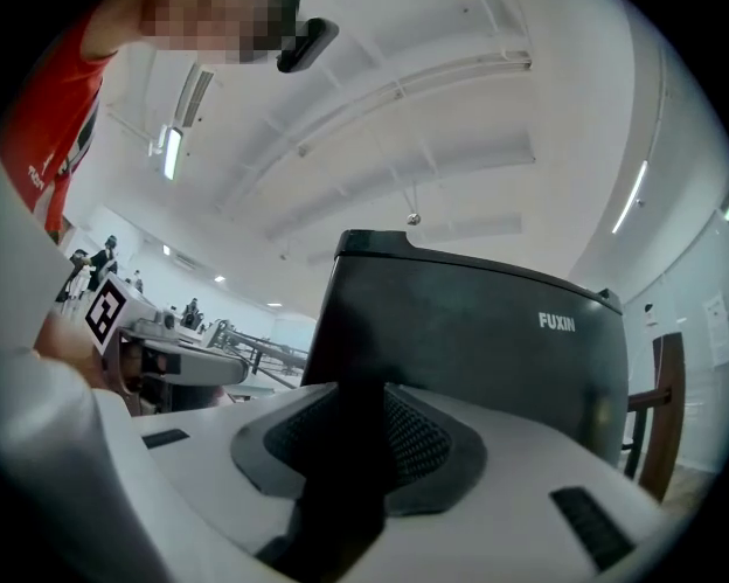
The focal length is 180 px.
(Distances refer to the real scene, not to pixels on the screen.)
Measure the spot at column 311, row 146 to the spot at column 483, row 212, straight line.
9.8 ft
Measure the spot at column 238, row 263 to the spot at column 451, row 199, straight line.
19.6 ft
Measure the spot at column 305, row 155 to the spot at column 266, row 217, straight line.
7.4 ft
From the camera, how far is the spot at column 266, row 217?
12.3 ft
